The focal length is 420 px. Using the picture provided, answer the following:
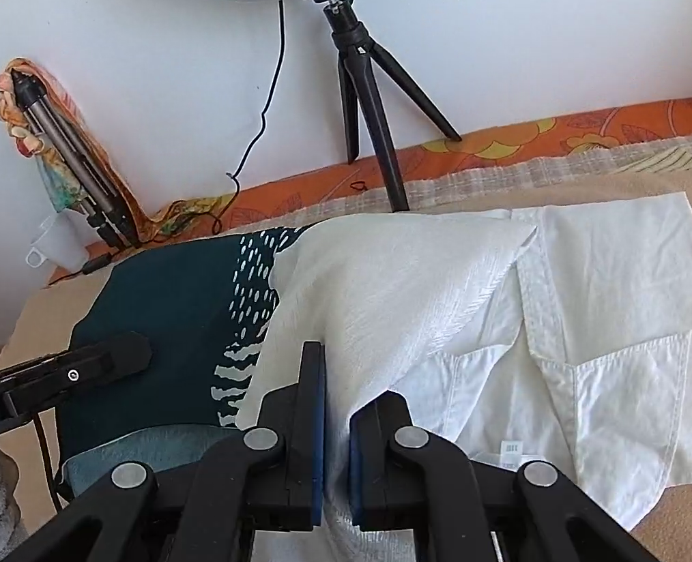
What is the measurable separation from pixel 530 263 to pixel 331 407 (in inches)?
8.40

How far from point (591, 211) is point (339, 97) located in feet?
0.96

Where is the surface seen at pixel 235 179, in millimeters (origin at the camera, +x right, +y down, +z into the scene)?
(-142, -130, 520)

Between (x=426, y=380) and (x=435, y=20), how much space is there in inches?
13.14

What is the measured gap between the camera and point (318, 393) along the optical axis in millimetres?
90

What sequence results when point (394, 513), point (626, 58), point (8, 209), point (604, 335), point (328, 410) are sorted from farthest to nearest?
1. point (8, 209)
2. point (626, 58)
3. point (604, 335)
4. point (328, 410)
5. point (394, 513)

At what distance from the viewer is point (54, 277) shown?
2.208 ft

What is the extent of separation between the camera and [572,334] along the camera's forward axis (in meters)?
0.22

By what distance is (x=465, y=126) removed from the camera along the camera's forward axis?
1.442ft

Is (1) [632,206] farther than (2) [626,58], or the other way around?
(2) [626,58]

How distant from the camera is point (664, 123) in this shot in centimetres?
33.8

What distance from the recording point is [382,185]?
0.44 m

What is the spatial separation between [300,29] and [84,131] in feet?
1.03

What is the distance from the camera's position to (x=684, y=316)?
0.18m

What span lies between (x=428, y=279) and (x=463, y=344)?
144mm

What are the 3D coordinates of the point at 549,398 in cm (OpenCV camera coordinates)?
(11.2, 6.6, 20.7)

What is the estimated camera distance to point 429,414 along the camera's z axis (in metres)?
0.23

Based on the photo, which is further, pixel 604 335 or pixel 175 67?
pixel 175 67

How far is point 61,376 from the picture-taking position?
0.14 metres

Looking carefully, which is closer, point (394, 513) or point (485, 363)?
point (394, 513)

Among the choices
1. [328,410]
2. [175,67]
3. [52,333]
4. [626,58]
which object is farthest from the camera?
[52,333]

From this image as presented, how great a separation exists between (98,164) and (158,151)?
89 mm

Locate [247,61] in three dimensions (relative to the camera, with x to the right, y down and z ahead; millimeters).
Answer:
(-105, -236, 400)
